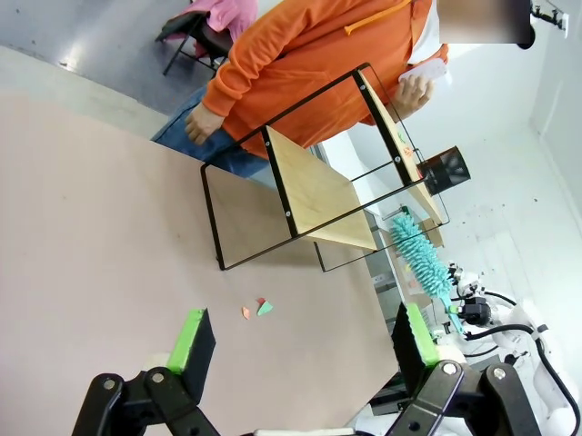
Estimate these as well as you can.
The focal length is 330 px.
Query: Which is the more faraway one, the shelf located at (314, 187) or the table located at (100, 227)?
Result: the shelf
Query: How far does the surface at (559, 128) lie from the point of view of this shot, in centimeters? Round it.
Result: 259cm
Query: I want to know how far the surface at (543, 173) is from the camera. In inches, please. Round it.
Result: 122in
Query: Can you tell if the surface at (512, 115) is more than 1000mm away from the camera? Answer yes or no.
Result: yes
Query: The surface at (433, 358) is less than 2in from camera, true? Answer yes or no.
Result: no
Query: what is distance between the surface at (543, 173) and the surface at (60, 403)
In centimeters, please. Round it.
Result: 436cm
